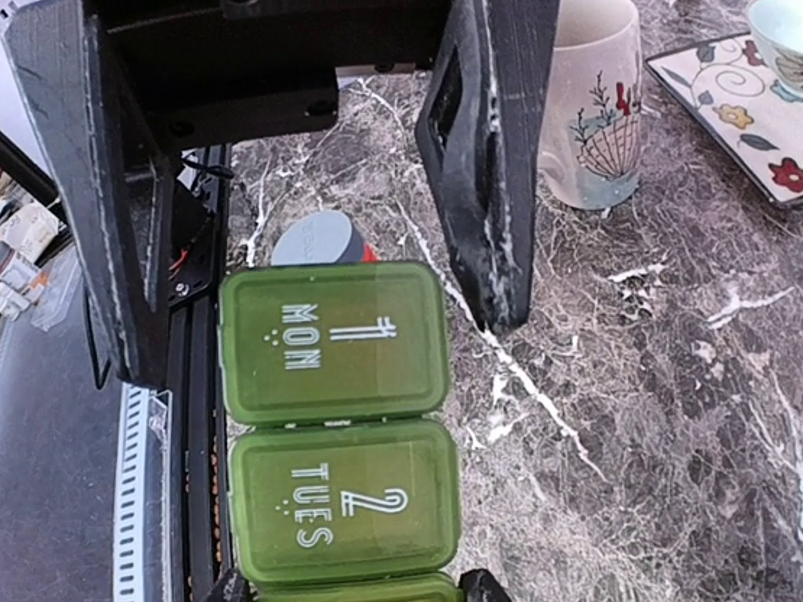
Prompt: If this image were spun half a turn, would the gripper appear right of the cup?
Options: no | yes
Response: yes

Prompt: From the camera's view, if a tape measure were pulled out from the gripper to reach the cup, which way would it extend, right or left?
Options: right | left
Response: right

